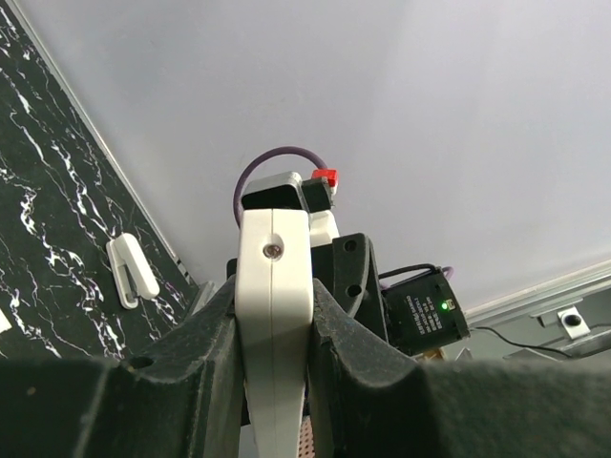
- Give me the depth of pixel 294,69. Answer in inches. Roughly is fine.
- 27in
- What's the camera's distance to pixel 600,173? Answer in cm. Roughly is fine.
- 76cm
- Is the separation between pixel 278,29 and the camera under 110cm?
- Yes
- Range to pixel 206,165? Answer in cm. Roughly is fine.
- 77cm
